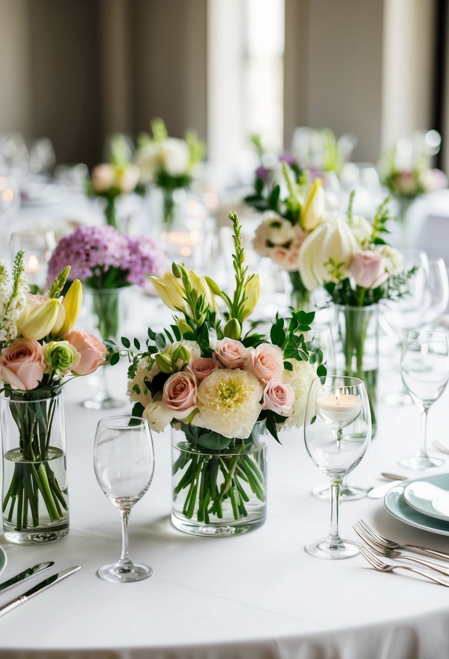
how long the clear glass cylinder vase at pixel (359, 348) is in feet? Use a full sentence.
Measured end to end, the clear glass cylinder vase at pixel (359, 348) is approximately 0.6 feet.
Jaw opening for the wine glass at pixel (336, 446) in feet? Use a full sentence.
The width of the wine glass at pixel (336, 446) is 0.2 feet.
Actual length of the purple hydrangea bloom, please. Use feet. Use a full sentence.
The estimated length of the purple hydrangea bloom is 0.6 feet.
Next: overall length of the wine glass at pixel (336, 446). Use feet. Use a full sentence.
The span of the wine glass at pixel (336, 446) along its longest direction is 0.7 feet.
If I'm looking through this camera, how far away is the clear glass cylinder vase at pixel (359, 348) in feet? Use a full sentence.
Looking through the camera, the clear glass cylinder vase at pixel (359, 348) is about 6.1 feet away.
